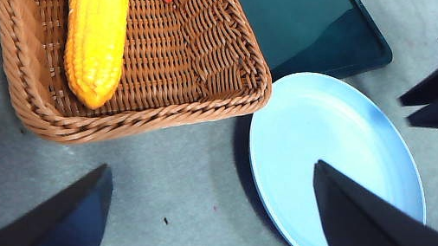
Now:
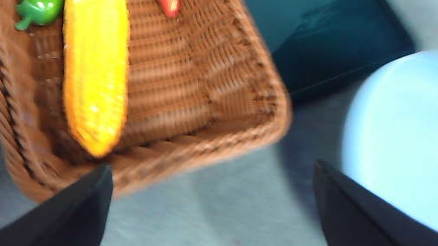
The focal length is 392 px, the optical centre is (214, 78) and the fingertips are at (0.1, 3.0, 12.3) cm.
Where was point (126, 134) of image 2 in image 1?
[121, 99]
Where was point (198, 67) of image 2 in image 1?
[191, 47]
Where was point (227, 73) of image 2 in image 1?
[218, 53]
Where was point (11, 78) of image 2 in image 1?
[21, 26]
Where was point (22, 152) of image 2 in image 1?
[26, 89]
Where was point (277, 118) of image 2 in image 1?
[262, 92]
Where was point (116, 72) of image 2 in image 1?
[117, 35]
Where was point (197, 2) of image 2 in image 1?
out of view
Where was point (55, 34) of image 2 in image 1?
[60, 5]
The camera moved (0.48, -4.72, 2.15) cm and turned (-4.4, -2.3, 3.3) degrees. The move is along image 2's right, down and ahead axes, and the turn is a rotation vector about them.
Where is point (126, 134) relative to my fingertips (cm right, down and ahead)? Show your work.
Match in image 1: (121, 99)
Lens distortion: small
Corrected for the turn = (121, 99) rotated by (4.4, 2.3, -3.3) degrees = (138, 74)
Disparity in y = 74 - 134 = -60 px
Pixels from centre = 74 - 78 = -4 px
Depth = (focal length × move down - pixels from centre × move ahead) / disparity = (392 × (-4.72) - (-4) × 2.15) / (-60) = (-1850.24 - (-8.6)) / (-60) = -1841.64 / (-60) = 30.7 cm
Right of the camera = (x - centre x) × depth / focal length = (126 - 214) × 30.7 / 392 = -6.9 cm
Down from the camera = (y - centre y) × depth / focal length = (134 - 78) × 30.7 / 392 = 4.4 cm
From the fingertips = (right, down, depth) - fingertips = (-6.9, 4.4, 30.7) - (0.1, 3.0, 12.3) = (-7.0, 1.4, 18.4) cm
Between the fingers? no
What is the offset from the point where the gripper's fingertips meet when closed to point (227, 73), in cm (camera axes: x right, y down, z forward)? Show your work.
Match in image 1: (218, 53)
Lens distortion: small
Corrected for the turn = (218, 53) rotated by (4.4, 2.3, -3.3) degrees = (232, 22)
Disparity in y = 22 - 73 = -51 px
Pixels from centre = 22 - 78 = -56 px
Depth = (focal length × move down - pixels from centre × move ahead) / disparity = (392 × (-4.72) - (-56) × 2.15) / (-51) = (-1850.24 - (-120.4)) / (-51) = -1729.84 / (-51) = 33.9 cm
Right of the camera = (x - centre x) × depth / focal length = (227 - 214) × 33.9 / 392 = 1.1 cm
Down from the camera = (y - centre y) × depth / focal length = (73 - 78) × 33.9 / 392 = -0.4 cm
From the fingertips = (right, down, depth) - fingertips = (1.1, -0.4, 33.9) - (0.1, 3.0, 12.3) = (1.0, -3.4, 21.6) cm
Between the fingers? no
